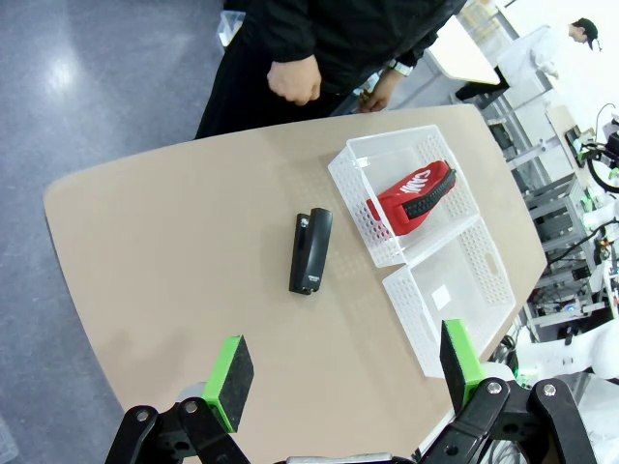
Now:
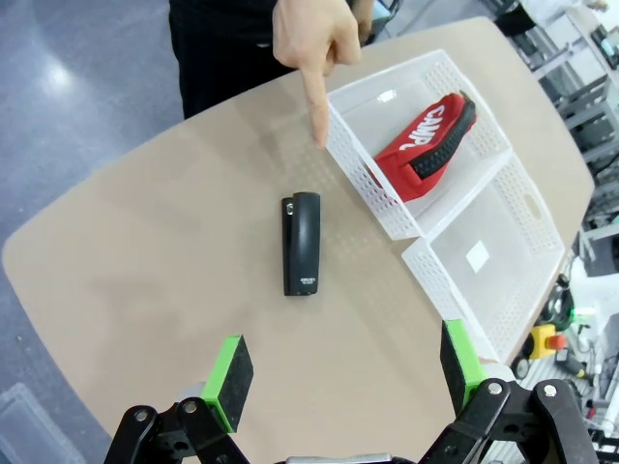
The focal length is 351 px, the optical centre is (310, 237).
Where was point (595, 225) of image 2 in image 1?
[543, 313]
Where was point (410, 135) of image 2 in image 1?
[401, 188]
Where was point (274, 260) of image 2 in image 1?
[284, 261]
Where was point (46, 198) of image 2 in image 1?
[38, 184]
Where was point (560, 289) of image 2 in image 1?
[506, 350]
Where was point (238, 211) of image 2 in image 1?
[262, 215]
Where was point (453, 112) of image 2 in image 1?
[438, 175]
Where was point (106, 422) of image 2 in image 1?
[110, 373]
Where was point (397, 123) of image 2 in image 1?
[390, 179]
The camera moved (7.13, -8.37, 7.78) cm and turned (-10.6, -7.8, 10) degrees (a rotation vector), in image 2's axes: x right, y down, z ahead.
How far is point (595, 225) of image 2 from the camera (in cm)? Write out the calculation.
In image 1: (543, 313)
Lens distortion: too large to triangulate
Depth by eye ≈ 220.1 cm
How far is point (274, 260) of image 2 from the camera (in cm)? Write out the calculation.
In image 1: (284, 261)
Lens distortion: small
With the camera's turn undone = (284, 261) rotated by (10.6, 7.8, -10) degrees = (331, 196)
Parallax in y = 196 − 260 = -64 px
Pixels from centre = 196 − 237 = -41 px
Depth = (focal length × move down − pixels from centre × move ahead) / parallax = (351 × (-8.37) − (-41) × 7.78) / (-64) = (-2937.87 − (-318.98)) / (-64) = -2618.89 / (-64) = 40.9 cm
